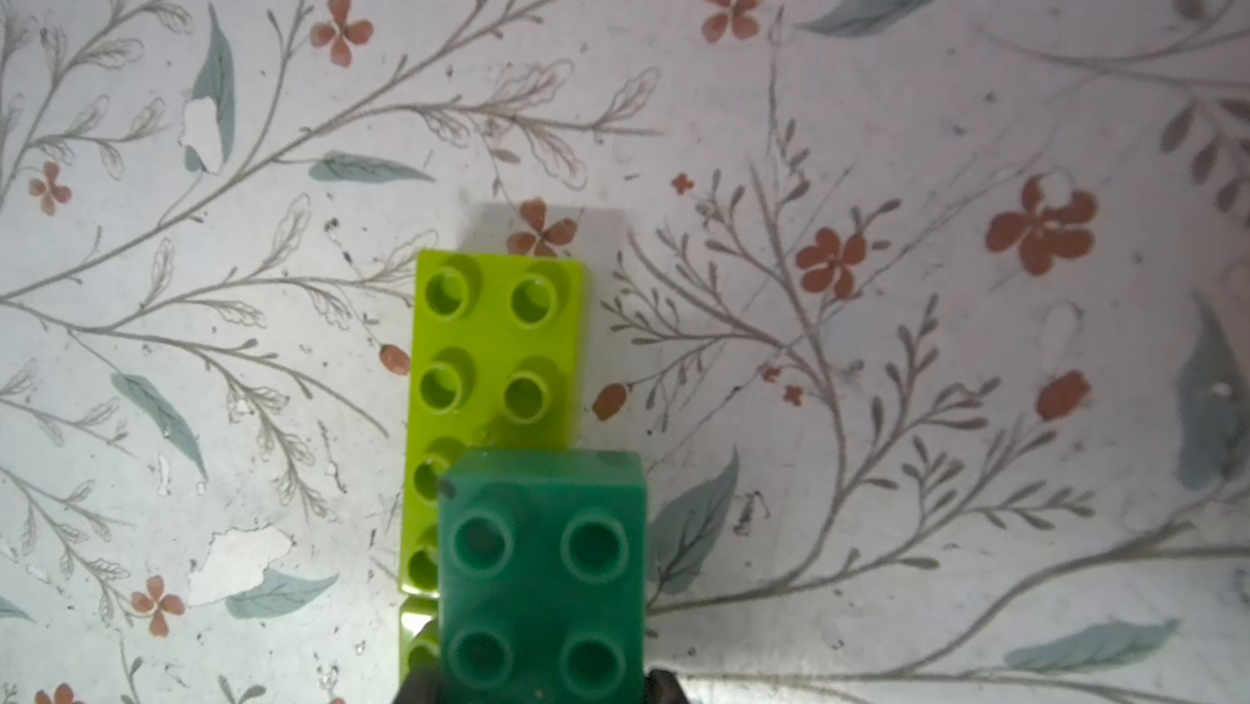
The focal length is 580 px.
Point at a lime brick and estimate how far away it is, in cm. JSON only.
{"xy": [499, 306], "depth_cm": 11.2}
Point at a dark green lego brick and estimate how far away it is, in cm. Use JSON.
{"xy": [540, 513], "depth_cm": 9.0}
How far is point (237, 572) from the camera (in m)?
0.146
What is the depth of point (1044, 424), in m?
0.108
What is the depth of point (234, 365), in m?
0.141
